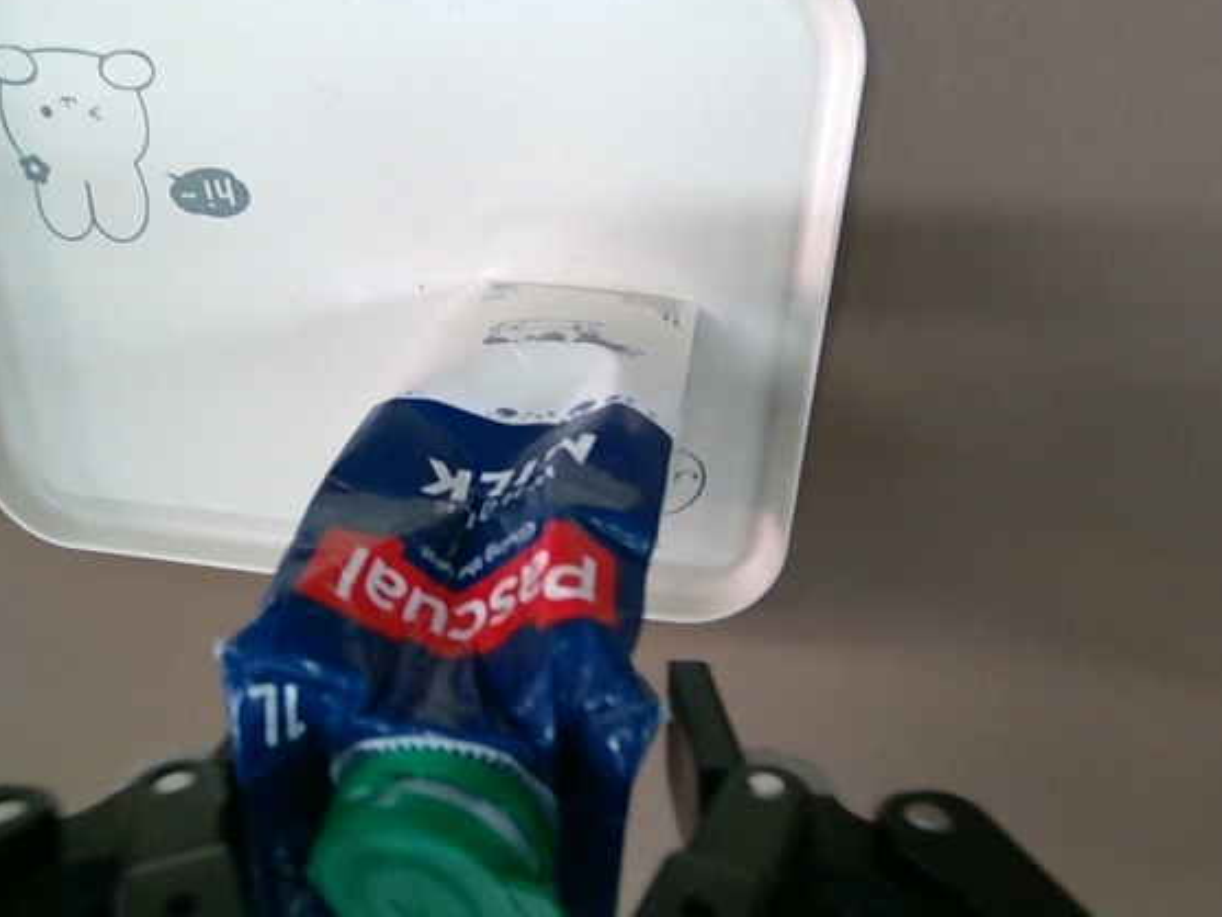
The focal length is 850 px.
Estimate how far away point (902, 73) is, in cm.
24.0
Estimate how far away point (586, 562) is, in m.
0.126
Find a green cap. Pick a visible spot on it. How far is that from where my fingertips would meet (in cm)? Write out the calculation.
Where the fingertips would meet: pixel (502, 703), depth ≈ 16.4 cm
Green cap: pixel (433, 834), depth ≈ 10.0 cm
Forward = object depth - fingertip depth = 10.0 - 16.4 = -6.4 cm
Right of the fingertips ≈ -0.4 cm
Down from the fingertips ≈ -0.7 cm
Straight-line distance = sqrt(forward^2 + right^2 + down^2) = sqrt((-6.4)^2 + (-0.4)^2 + (-0.7)^2) = 6.5 cm
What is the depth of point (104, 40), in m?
0.267
